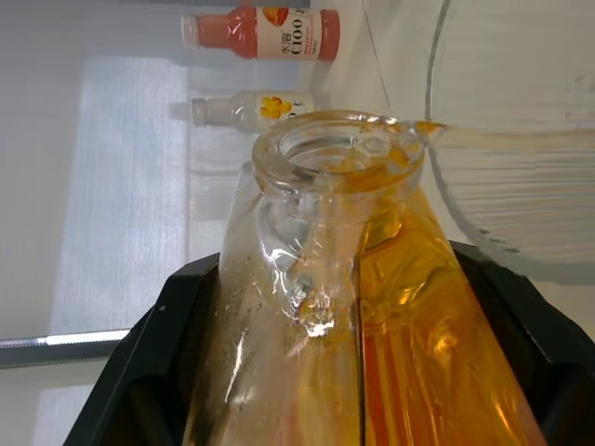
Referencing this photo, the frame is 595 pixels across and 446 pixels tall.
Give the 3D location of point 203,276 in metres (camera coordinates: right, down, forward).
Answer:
(-0.019, 0.011, 0.076)

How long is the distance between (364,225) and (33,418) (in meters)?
0.808

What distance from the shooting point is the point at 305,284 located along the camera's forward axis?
74 millimetres

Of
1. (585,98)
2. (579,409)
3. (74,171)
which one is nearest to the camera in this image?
(579,409)

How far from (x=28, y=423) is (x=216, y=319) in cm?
79.3

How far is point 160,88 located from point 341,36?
486mm

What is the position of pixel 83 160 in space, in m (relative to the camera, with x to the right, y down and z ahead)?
(-0.433, -0.126, 0.736)

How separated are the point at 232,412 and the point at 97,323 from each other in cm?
79.5

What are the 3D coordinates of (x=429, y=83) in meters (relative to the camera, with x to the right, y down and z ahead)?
(0.091, -0.096, 0.250)

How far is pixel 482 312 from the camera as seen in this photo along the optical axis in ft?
0.234

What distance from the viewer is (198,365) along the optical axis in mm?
68

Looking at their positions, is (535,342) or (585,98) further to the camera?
(585,98)

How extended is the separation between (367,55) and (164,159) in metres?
0.538

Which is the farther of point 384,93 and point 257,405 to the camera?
point 384,93

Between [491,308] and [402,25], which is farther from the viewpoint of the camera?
[402,25]

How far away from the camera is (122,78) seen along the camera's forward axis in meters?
0.768

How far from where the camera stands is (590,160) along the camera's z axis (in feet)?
0.464

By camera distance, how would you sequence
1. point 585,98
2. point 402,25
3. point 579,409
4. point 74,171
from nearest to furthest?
1. point 579,409
2. point 585,98
3. point 402,25
4. point 74,171

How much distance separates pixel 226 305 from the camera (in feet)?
0.243

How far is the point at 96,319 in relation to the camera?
28.84 inches

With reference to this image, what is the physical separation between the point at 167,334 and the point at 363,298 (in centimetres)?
3.7

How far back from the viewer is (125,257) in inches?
29.63

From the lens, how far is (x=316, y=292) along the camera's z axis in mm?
72
